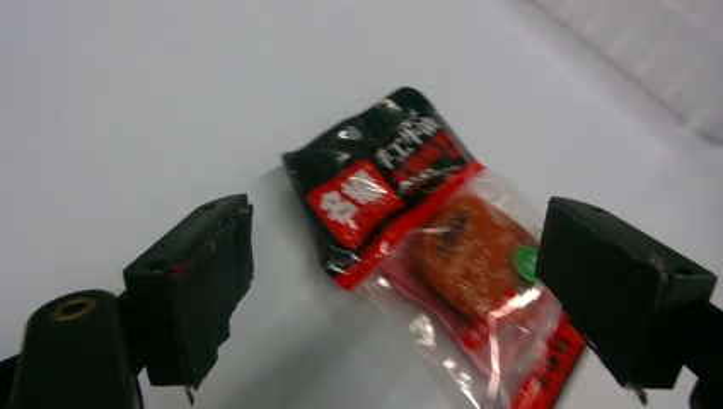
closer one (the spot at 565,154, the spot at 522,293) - The spot at 522,293
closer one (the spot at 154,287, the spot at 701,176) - The spot at 154,287
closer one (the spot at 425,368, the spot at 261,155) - The spot at 425,368
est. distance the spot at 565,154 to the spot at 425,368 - 16.4 cm
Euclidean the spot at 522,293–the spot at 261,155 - 14.2 cm
